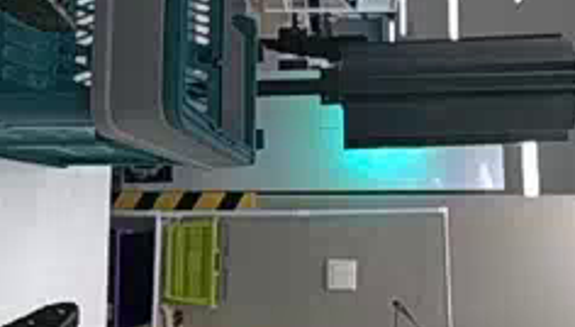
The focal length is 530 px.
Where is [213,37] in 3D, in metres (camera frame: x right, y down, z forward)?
(-0.089, -0.150, 0.633)

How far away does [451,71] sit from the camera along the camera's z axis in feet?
5.140

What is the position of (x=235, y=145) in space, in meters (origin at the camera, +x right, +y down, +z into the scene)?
(-0.051, -0.018, 0.512)

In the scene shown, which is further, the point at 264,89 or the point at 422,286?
the point at 422,286

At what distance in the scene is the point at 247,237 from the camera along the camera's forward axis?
93.31 inches

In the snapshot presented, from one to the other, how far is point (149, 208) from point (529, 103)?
152.6 cm

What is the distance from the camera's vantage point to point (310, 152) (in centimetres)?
239.5

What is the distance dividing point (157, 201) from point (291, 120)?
697mm

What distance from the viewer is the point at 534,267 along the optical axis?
7.202ft

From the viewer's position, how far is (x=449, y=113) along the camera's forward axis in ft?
5.366

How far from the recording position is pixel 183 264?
201.7 cm

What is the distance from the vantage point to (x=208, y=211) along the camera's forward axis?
2.261 m

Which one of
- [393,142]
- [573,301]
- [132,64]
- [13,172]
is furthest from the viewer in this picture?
[573,301]

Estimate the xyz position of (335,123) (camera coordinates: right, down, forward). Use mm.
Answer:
(215, -182, 2403)

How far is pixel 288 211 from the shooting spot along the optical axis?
7.459ft

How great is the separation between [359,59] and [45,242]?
3.895 feet

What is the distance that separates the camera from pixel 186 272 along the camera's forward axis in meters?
2.010

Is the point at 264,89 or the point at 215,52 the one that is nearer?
the point at 215,52

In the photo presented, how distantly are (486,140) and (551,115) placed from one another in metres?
0.204

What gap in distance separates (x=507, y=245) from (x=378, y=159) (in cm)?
65.0

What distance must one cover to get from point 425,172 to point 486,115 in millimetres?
717

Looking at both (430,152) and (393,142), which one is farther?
(430,152)

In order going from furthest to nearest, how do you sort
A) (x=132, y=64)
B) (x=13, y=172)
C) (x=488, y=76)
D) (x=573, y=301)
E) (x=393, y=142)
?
(x=573, y=301) → (x=393, y=142) → (x=488, y=76) → (x=13, y=172) → (x=132, y=64)
